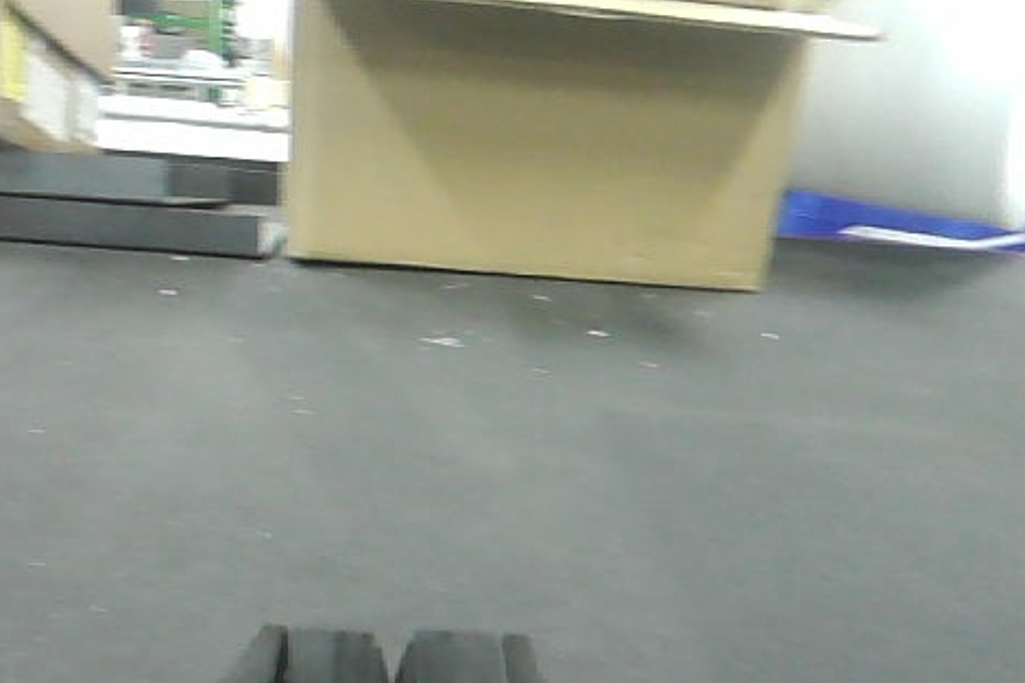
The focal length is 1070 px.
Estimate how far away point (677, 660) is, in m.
0.400
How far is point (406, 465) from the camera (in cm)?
55.6
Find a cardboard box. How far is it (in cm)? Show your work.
Location: (565, 138)
Endpoints: (292, 116), (788, 149)
Size in the image = sqrt((788 - 292)^2 + (149 - 116)^2) = 497 px
Real size: about 44.5 cm
Depth = focal length * real size / size in the image = 1070 * 44.5 / 497 = 95.8 cm
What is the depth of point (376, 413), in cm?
63.0
